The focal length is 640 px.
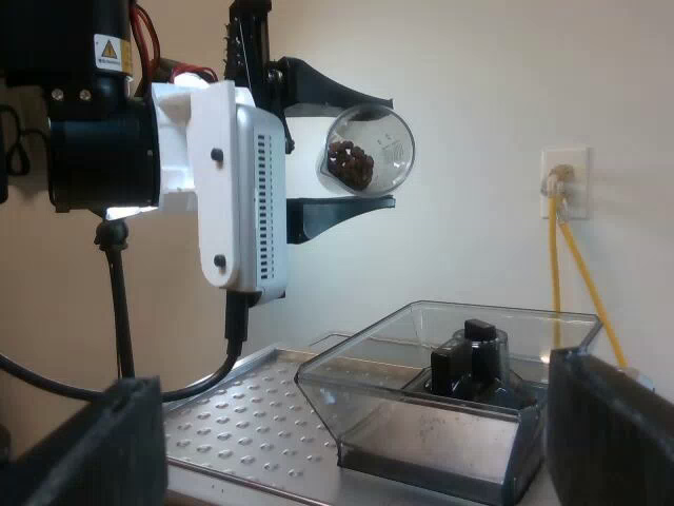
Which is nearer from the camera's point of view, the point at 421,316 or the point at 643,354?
the point at 421,316

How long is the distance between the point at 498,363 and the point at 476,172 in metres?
0.866

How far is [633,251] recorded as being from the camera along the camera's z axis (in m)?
1.095

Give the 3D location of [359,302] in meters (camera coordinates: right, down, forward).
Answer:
(0.029, 0.080, 1.374)

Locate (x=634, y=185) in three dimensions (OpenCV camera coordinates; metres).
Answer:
(0.481, -0.133, 1.084)

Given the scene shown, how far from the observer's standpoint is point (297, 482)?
13.97 inches

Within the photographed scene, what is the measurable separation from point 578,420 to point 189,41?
5.343 feet

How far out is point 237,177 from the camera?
278 millimetres

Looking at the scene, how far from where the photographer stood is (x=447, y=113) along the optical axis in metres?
1.229

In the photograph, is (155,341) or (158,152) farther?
(155,341)

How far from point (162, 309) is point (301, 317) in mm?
416

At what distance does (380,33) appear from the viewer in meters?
1.277

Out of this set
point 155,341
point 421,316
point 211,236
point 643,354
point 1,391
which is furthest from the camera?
point 1,391

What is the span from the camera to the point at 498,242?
120.6 cm

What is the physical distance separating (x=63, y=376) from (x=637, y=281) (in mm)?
1649

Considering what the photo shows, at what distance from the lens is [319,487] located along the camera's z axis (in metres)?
0.347

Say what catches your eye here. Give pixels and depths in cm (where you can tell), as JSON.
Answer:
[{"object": "coffee beans", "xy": [351, 164], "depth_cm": 37.6}, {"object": "espresso machine", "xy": [243, 416], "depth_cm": 44.7}, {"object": "measuring glass", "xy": [372, 148]}, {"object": "open bean hopper", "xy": [401, 422], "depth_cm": 33.7}]

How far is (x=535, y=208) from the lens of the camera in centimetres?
116.7
